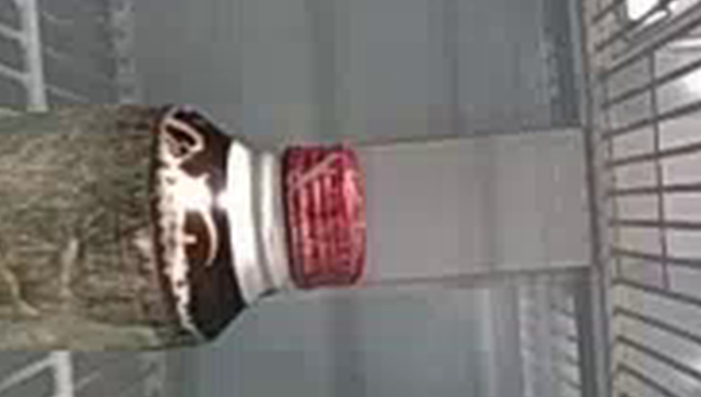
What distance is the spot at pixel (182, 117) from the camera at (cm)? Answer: 21.3 centimetres
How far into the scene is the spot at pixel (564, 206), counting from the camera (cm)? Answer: 51.2 centimetres
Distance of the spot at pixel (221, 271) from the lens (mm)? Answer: 205 millimetres
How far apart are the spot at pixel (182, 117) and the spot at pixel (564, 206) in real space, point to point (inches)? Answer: 13.5 inches
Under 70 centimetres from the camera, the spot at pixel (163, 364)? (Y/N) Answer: Y
